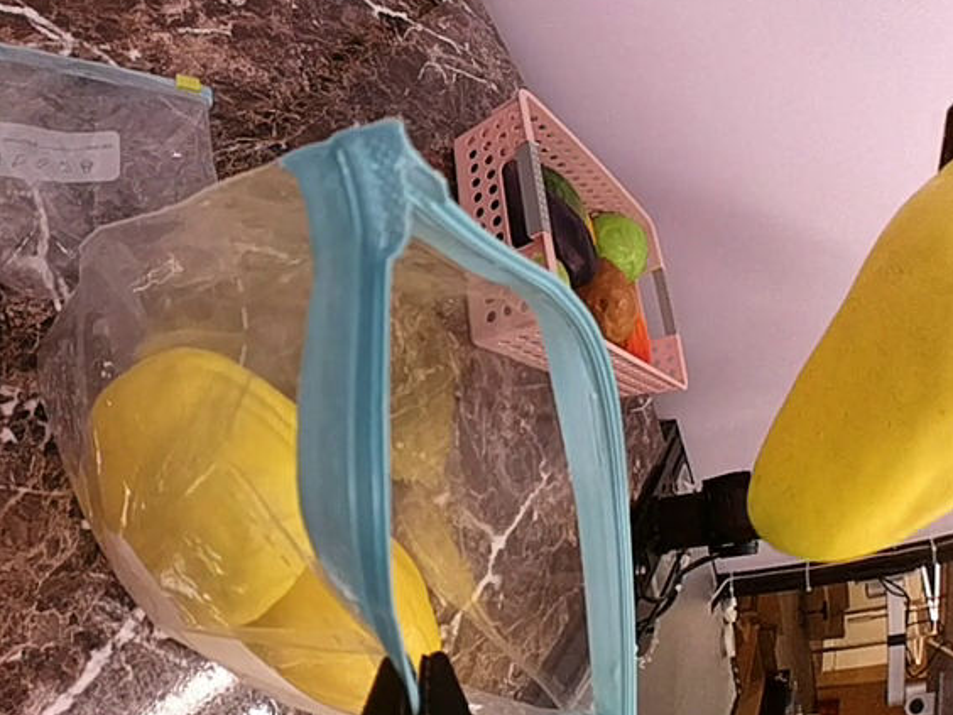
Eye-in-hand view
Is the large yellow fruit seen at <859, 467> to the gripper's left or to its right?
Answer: Right.
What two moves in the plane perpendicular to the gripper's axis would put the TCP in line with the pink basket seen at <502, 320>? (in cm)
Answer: It's 6.9 centimetres to the right and 5.2 centimetres down in the gripper's frame.
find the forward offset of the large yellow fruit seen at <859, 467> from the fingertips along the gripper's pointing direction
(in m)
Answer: 0.009 metres ahead.
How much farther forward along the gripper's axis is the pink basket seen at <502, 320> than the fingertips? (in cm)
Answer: Close to 34.0 centimetres.
